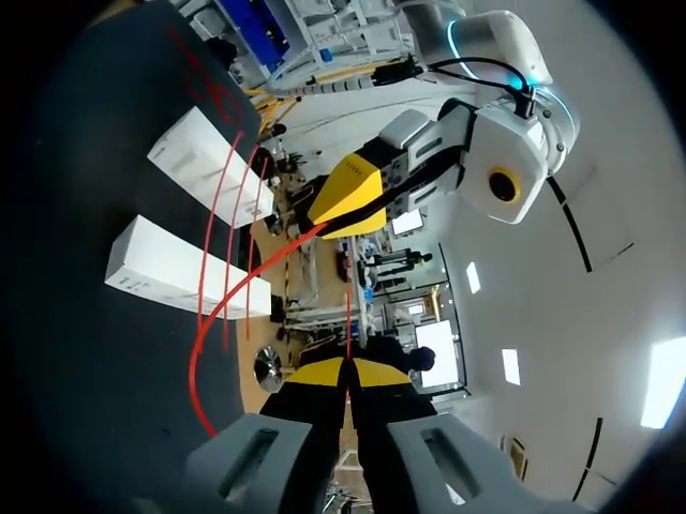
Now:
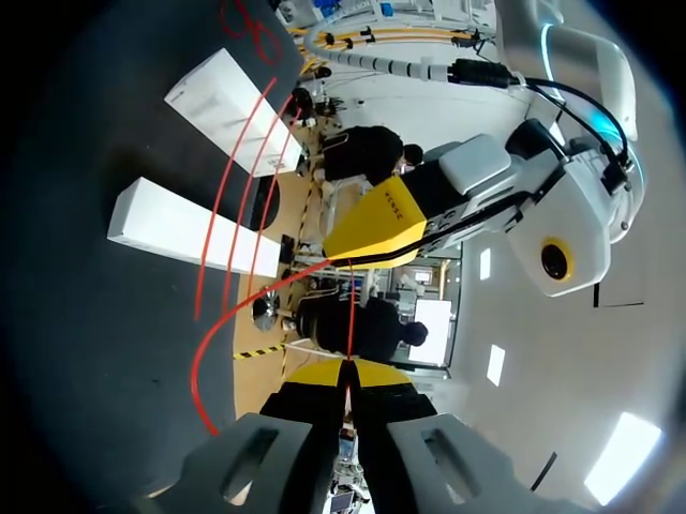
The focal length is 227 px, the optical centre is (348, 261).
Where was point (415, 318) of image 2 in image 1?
[418, 345]
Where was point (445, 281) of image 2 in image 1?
[438, 306]
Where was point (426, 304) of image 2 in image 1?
[425, 330]
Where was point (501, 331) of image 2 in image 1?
[505, 333]
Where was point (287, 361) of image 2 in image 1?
hidden
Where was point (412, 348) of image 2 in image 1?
[423, 374]
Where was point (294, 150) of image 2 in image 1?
[267, 195]
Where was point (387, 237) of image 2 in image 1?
[353, 189]
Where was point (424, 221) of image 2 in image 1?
[378, 170]
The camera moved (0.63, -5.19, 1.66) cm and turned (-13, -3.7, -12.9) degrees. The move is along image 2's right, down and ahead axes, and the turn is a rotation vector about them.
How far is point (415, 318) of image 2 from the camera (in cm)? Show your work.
Same point in image 1: (418, 345)
Lens distortion: too large to triangulate
Depth by eye ≈ 202.5 cm
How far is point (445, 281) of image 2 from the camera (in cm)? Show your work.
Same point in image 1: (438, 306)
Lens distortion: small
With the camera's turn undone = (438, 306) rotated by (13, 3.7, 12.9) degrees = (446, 275)
Parallax in y = 275 - 281 = -6 px, too small to triangulate
Depth by eye ≈ 525.5 cm
